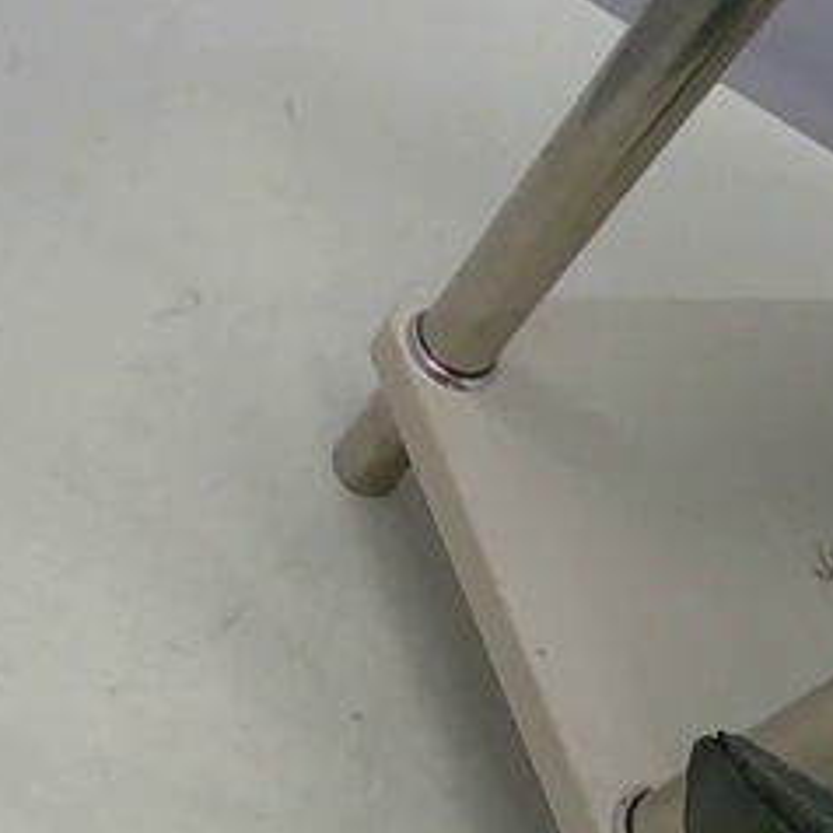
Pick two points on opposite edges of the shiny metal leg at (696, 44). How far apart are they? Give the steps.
Physical size ~ 2.2 cm
Endpoints: (649, 7), (726, 68)
Apparent size = sqrt((726 - 649)**2 + (68 - 7)**2) = 98 px
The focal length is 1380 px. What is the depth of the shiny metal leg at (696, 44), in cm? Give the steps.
Depth = focal length * physical size / apparent size = 1380 * 2.2 / 98 = 31.0 cm
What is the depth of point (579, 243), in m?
0.365
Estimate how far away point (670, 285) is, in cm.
58.2
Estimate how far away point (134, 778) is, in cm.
37.9
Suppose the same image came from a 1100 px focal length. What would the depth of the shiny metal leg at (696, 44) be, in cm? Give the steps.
Depth = focal length * physical size / apparent size = 1100 * 2.2 / 98 = 24.7 cm
